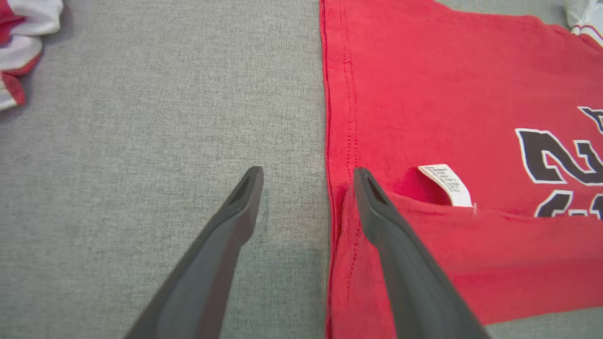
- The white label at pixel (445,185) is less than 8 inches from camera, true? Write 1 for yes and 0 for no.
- 1
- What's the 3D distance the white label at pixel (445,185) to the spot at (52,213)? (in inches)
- approximately 8.8 inches
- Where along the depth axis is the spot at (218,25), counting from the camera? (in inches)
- approximately 6.5 inches
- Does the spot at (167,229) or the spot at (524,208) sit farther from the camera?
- the spot at (524,208)
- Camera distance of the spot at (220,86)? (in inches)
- approximately 5.9 inches
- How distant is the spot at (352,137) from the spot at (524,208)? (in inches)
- approximately 4.8 inches
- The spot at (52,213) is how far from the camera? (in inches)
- approximately 4.7 inches
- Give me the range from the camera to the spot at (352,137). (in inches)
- approximately 5.7 inches
